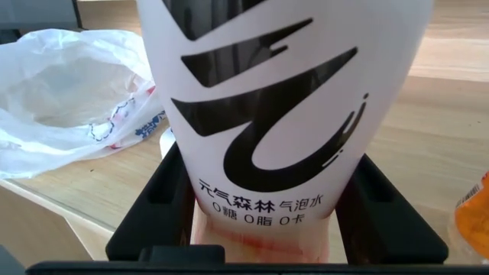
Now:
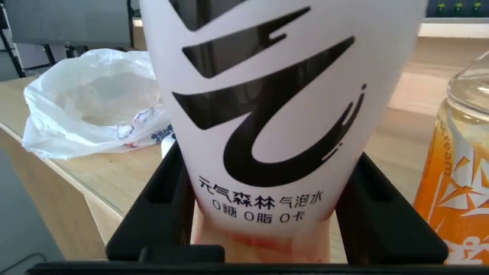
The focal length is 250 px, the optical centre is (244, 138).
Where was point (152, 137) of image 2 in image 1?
[136, 133]
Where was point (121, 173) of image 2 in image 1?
[109, 183]
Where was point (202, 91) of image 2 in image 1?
moved
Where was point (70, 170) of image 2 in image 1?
[39, 189]
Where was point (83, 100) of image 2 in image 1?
[33, 97]
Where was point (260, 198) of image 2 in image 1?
moved
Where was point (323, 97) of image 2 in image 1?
moved
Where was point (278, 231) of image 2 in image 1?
moved
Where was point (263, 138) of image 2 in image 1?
moved
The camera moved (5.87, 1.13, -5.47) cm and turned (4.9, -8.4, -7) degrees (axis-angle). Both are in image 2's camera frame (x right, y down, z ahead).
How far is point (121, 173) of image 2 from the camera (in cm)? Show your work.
In image 1: (109, 183)
Lens distortion: small
Without the rotation = (109, 183) rotated by (-4.9, 8.4, 7) degrees = (146, 188)
Parallax in x = 146 − 121 = 25 px
Pixels from centre = 146 − 244 = -98 px
Depth = (focal length × move right − pixels from centre × move ahead) / parallax = (250 × 5.87 − (-98) × (-5.47)) / 25 = (1467.5 − 536.06) / 25 = 931.44 / 25 = 37.3 cm
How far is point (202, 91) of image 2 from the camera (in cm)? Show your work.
In image 1: it moved, so can't triangulate
Depth by eye ≈ 5.8 cm
